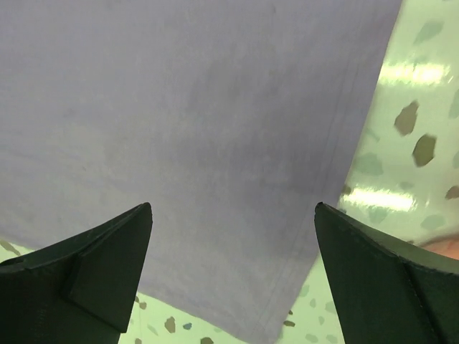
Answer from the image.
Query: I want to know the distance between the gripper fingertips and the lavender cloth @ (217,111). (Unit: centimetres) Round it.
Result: 9
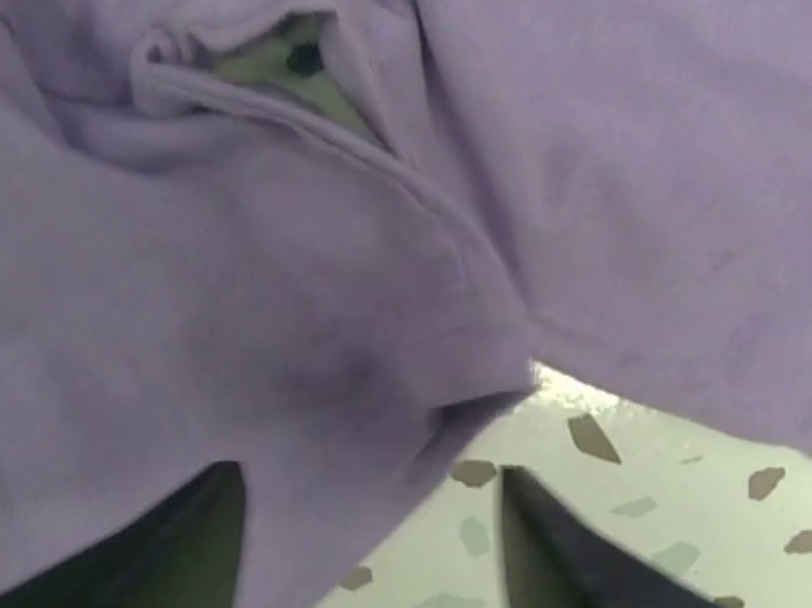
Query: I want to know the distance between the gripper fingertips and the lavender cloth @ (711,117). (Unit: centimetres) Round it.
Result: 11
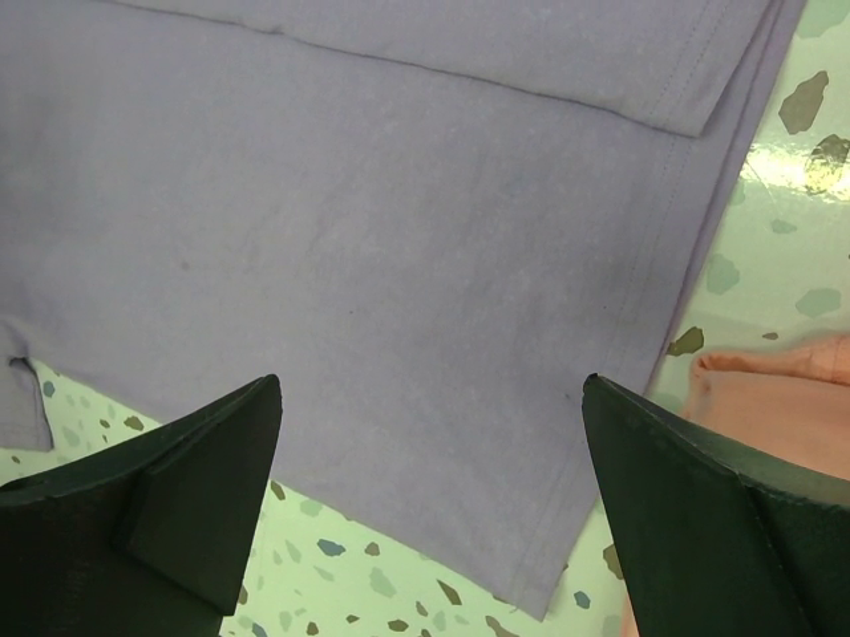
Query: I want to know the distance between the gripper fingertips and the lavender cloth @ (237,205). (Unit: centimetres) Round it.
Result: 19
